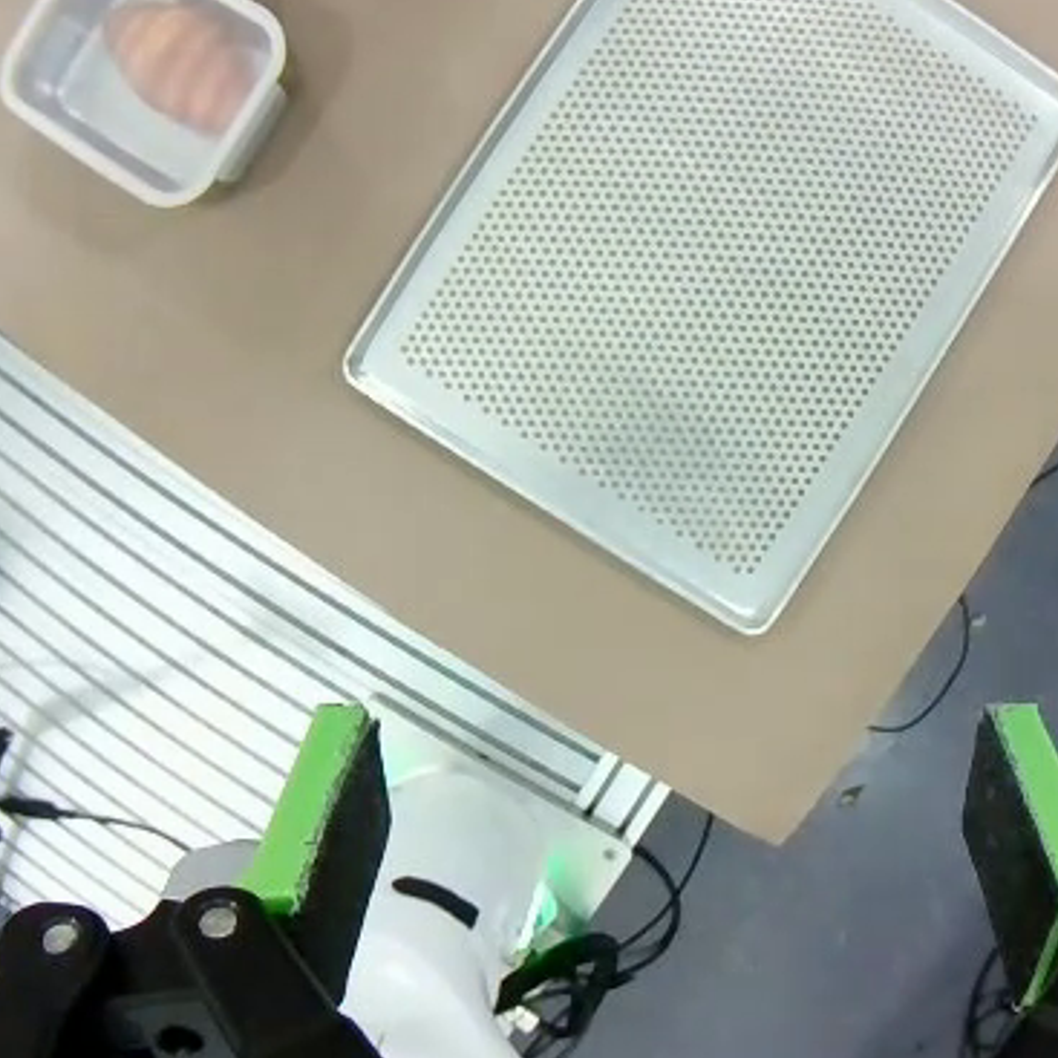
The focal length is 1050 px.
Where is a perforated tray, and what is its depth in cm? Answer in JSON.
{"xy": [699, 272], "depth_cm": 62.5}
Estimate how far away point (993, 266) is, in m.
0.624
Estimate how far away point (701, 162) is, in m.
0.621
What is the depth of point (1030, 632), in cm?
155.7
